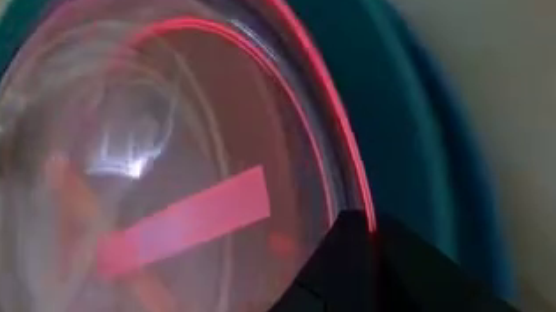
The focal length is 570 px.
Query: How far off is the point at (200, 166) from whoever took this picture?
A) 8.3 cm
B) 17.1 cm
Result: B
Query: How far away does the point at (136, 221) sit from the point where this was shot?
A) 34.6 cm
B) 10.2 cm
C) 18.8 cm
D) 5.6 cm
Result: C
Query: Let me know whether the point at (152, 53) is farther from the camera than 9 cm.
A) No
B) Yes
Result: B
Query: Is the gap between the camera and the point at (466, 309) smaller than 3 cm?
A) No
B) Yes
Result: A
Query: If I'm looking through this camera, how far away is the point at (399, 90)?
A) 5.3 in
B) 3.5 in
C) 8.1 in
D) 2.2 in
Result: A
